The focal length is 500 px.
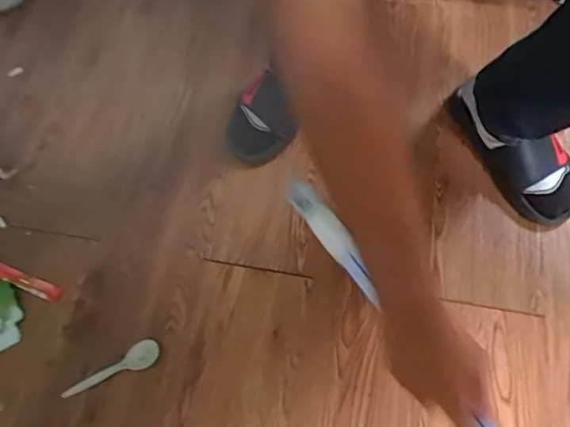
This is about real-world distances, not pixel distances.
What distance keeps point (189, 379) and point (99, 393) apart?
4.92 inches

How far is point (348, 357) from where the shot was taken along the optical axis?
2.341ft

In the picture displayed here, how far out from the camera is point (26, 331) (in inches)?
29.19

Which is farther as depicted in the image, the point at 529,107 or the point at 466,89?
the point at 466,89

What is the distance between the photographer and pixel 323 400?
0.691m

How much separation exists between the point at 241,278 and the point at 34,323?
0.312 metres

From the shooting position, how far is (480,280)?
29.79 inches

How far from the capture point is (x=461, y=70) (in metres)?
0.972

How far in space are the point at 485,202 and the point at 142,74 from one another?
0.631 metres

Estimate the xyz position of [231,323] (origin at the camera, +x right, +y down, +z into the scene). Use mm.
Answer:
(-79, 161, 740)

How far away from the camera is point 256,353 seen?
2.368ft

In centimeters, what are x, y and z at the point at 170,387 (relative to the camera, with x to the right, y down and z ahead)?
(-15.8, 24.0, 69.4)

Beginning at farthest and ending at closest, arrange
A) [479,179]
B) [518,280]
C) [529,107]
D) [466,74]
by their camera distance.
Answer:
[466,74] > [479,179] > [518,280] > [529,107]

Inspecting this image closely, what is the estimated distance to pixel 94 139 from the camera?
33.64 inches

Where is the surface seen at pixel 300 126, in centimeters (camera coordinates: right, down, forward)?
(2.6, -15.1, 87.7)

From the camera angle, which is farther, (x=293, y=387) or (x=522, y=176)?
(x=522, y=176)

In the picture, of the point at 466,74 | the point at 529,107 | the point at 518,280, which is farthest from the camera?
the point at 466,74

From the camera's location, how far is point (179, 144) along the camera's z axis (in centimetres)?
92.6

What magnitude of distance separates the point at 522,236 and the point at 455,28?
1.476ft

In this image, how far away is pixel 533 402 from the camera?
67.8 cm

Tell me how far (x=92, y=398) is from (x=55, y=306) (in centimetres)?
15.6

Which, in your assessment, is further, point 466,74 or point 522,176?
point 466,74

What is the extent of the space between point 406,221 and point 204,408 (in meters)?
0.482
